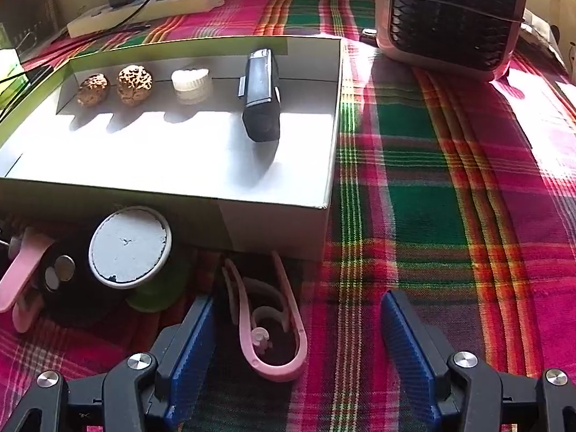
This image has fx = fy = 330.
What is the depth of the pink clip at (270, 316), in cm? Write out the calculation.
Real size ≈ 2.3 cm
Opposite edges: (238, 326), (297, 308)
Size in the image = √((297 - 238)² + (326 - 308)²) = 62 px
Depth = focal length × real size / size in the image = 330 × 2.3 / 62 = 12.2 cm
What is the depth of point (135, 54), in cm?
21.7
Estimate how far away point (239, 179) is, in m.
0.166
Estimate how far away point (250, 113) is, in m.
0.167
